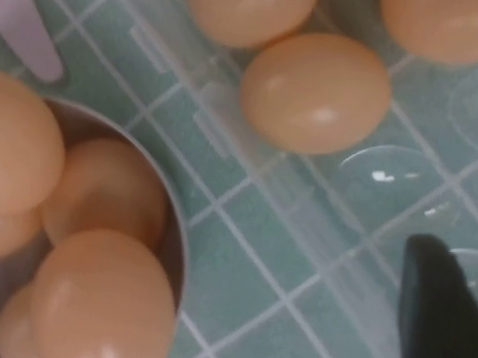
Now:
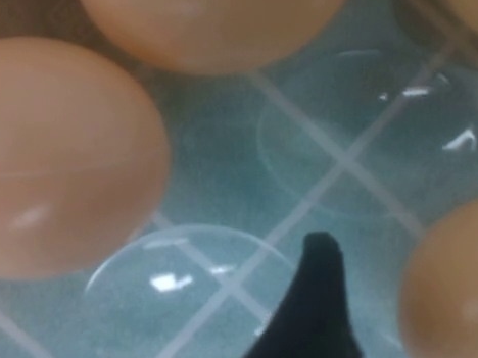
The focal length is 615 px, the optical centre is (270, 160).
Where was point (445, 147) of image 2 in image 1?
out of view
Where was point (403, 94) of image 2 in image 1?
out of view
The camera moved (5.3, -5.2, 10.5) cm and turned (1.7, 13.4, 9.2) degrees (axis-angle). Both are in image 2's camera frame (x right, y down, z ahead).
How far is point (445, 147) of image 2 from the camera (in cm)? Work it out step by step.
In image 1: out of view, so can't triangulate
Estimated depth ≈ 15.0 cm
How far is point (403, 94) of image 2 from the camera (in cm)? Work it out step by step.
In image 1: out of view, so can't triangulate
Estimated depth ≈ 14.9 cm
